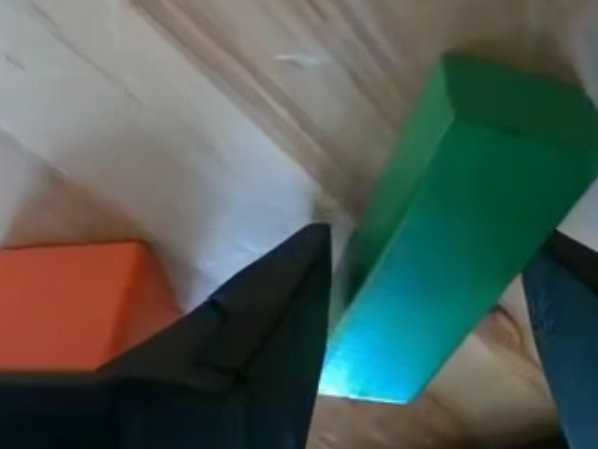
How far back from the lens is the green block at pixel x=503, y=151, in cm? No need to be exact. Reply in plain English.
I'd estimate 8cm.
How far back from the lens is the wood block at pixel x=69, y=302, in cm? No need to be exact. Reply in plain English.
The depth is 10cm.
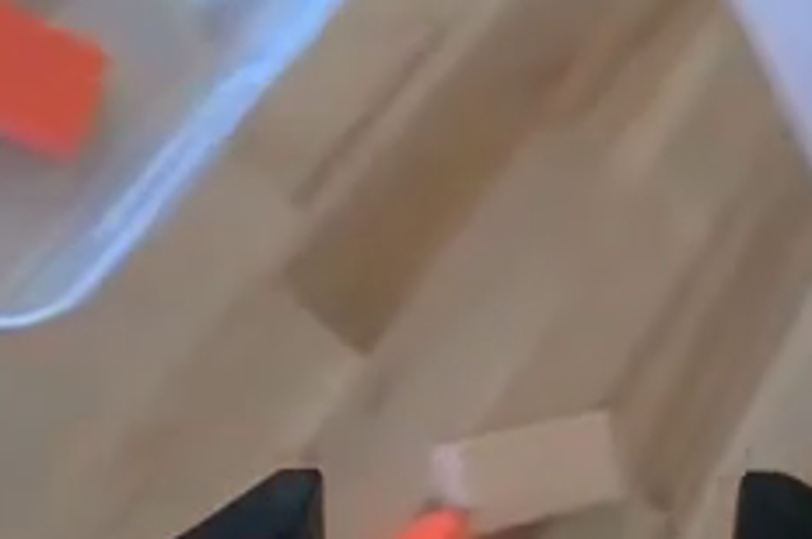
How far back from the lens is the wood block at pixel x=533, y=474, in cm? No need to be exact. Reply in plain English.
I'd estimate 36cm.
